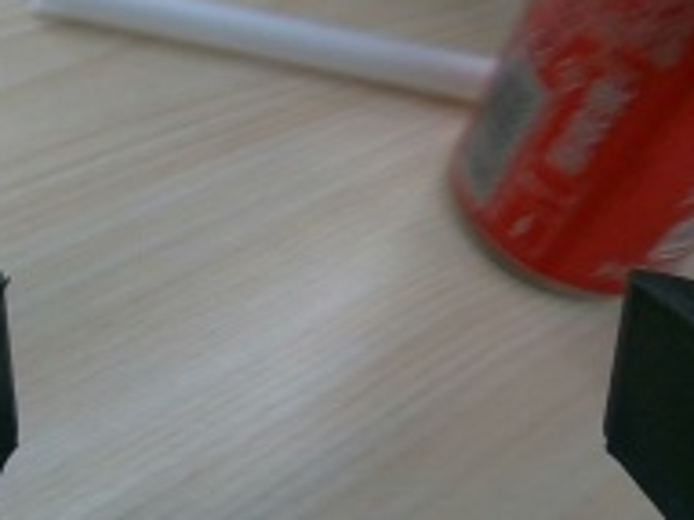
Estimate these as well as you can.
Tell me the distance between the camera and the red soda can located at [666, 60].
A. 43.0 centimetres
B. 7.7 centimetres
C. 13.6 centimetres
D. 24.2 centimetres
C

What is the distance between the point at [644, 387] and the red soda can located at [666, 60], measured point to point?
A. 4.0 centimetres
B. 2.4 centimetres
C. 1.4 centimetres
D. 6.7 centimetres
D

Report the depth value at the point at [339, 20].
A. 38.9 centimetres
B. 22.4 centimetres
C. 67.8 centimetres
B

